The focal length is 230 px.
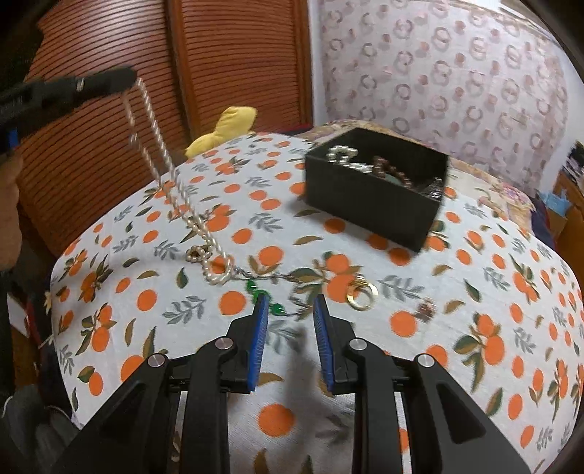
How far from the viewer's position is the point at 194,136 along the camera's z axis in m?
0.740

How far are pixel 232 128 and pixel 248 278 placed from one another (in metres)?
0.516

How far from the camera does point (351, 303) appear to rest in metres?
0.153

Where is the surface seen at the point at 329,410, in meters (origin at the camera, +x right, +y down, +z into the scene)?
(0.023, 0.095, 0.103)

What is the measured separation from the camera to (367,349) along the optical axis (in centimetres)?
7.5

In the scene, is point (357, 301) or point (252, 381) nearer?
point (252, 381)

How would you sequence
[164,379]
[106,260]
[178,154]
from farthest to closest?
1. [178,154]
2. [106,260]
3. [164,379]

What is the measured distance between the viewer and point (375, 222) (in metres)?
0.191

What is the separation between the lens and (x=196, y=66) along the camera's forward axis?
0.573 m

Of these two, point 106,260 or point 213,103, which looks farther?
point 213,103

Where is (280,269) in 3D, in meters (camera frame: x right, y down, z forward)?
(-0.008, 0.019, 0.179)

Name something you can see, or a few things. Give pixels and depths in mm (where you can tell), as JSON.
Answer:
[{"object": "gold ring", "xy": [361, 294]}, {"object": "pearl necklace", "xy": [161, 146]}, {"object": "small brown trinket", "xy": [425, 308], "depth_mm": 142}, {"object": "green-beaded chain", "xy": [256, 288]}]

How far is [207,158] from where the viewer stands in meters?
0.353

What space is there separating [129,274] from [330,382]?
210 mm

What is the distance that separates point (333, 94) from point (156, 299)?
232.7 cm

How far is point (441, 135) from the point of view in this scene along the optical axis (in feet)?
4.720

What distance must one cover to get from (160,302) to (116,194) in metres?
0.719

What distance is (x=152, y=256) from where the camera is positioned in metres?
0.197
